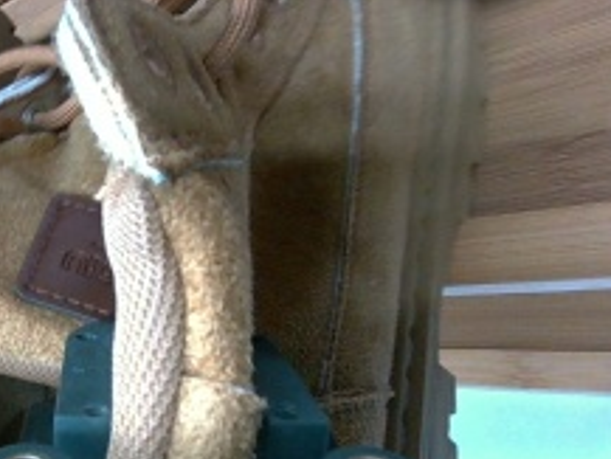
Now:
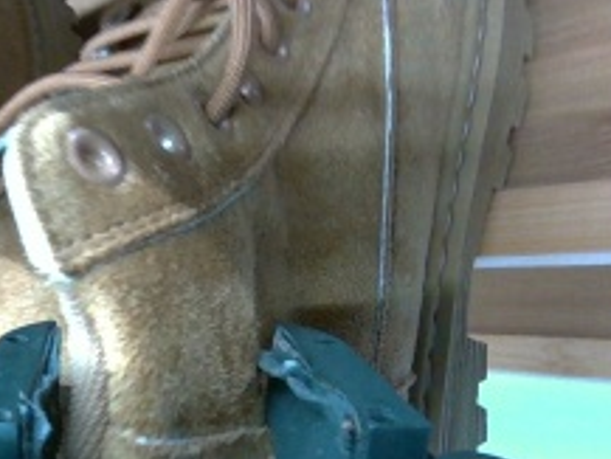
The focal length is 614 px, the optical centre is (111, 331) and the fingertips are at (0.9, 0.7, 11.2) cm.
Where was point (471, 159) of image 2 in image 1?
[442, 178]
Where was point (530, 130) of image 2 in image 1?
[488, 158]
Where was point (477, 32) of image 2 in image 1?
[442, 64]
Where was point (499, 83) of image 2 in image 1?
[463, 113]
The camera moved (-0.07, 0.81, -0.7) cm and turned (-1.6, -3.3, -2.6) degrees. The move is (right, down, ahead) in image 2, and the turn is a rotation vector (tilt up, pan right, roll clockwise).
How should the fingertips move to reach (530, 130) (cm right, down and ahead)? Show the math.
In image 1: (488, 158)
Lens distortion: small
With the camera's turn undone = (488, 158) rotated by (1.6, 3.3, 2.6) degrees = (550, 151)
Shift in y = 151 - 130 = 21 px
Pixels from centre = 151 - 331 = -180 px
Depth = (focal length * move down - pixels from centre * move ahead) / shift = (614 * 0.81 - (-180) * (-0.7)) / 21 = (497.34 - 126) / 21 = 371.34 / 21 = 17.7 cm
Right of the camera: about 12.2 cm
Down from the camera: about -5.9 cm
Offset = (right, down, depth) - fingertips = (12.2, -5.9, 17.7) - (0.9, 0.7, 11.2) = (11.3, -6.6, 6.5) cm
Would the fingertips close on that exact spot? no
